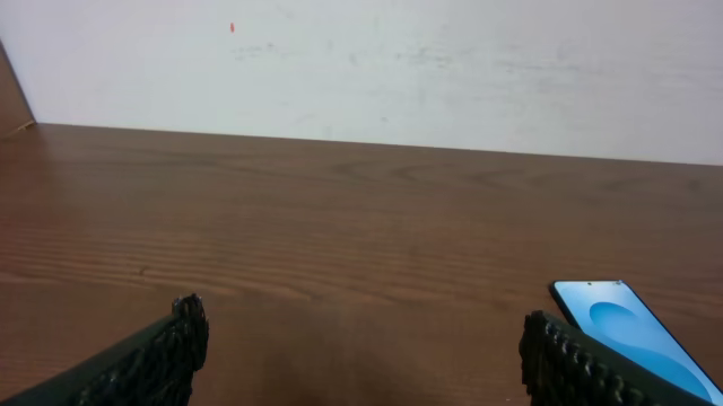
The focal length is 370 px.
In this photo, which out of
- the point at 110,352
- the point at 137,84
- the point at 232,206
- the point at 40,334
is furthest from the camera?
the point at 137,84

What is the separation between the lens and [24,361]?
25.7 cm

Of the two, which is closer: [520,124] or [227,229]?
[227,229]

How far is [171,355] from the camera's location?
8.3cm

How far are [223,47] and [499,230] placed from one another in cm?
46.5

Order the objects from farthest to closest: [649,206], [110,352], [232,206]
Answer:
1. [649,206]
2. [232,206]
3. [110,352]

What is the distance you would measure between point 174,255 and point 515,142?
52.2cm

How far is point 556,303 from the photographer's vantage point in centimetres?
33.3

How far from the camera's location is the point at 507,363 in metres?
0.279

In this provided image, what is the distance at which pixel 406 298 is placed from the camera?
1.082 feet

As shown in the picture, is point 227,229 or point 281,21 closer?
point 227,229

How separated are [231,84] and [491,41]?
395 millimetres

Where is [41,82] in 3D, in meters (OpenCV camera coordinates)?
(-0.516, -0.193, 0.580)

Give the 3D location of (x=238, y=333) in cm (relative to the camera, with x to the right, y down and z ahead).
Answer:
(-9.9, 10.2, 28.8)

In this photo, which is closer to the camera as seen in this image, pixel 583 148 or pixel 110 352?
pixel 110 352

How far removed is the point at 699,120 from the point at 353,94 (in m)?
0.552

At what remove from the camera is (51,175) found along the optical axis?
0.473m

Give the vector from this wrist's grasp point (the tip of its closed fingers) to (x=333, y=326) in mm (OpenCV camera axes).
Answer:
(-24, 67, 204)

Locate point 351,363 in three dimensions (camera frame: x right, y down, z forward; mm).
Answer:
(-9, 119, 272)

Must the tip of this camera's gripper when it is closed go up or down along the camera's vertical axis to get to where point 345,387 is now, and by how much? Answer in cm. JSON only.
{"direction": "down", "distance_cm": 9.5}

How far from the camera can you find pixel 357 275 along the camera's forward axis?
0.350m

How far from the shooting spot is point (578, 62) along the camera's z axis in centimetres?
53.4

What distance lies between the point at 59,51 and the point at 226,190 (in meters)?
0.372

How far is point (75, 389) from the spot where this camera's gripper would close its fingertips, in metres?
0.059

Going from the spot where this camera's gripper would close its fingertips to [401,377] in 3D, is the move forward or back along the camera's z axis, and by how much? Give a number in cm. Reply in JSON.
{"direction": "forward", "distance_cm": 17.0}

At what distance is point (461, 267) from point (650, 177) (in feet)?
1.388

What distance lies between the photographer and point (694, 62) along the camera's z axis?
0.531 m
